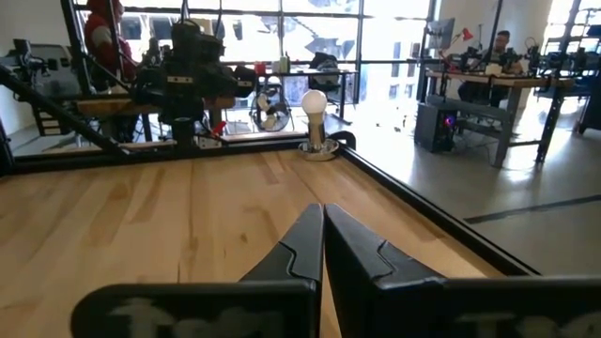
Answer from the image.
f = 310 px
**Question:** how far is it the spot at (342, 299) to the spot at (426, 209)
(in cm)
**Answer:** 43.1 cm

**Question:** The spot at (37, 277) is how far from the camera? (in cm)
**Answer:** 34.2 cm

**Question:** Range to the spot at (503, 239)? (in cm)
**Answer:** 187.1 cm

**Question:** in the picture how much farther away the spot at (426, 209) is than the spot at (342, 299)
(in cm)
**Answer:** 38.8 cm

**Question:** How far is the spot at (348, 93) beyond the spot at (273, 184) as seen from the camera? (in cm)
**Answer:** 433.5 cm

**Question:** please estimate depth for the spot at (177, 277)
(in cm)
**Answer:** 34.5 cm

**Question:** What is the Euclidean distance between the spot at (348, 93) and the spot at (273, 184)? (in cm)
**Answer:** 458.2 cm

